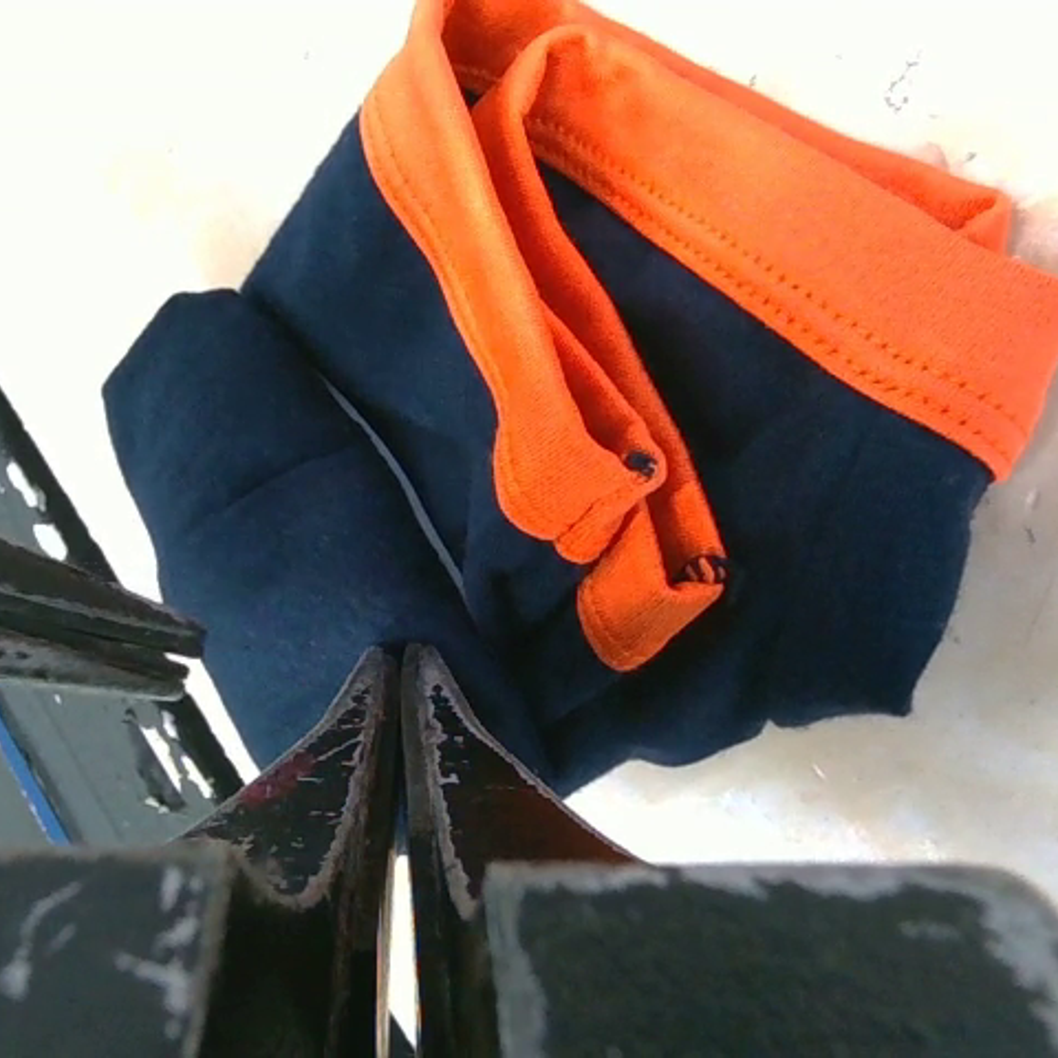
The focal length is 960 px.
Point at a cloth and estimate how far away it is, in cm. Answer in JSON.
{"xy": [679, 329], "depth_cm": 11.8}
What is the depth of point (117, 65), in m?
0.191
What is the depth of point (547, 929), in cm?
3.2
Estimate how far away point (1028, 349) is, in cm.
9.8
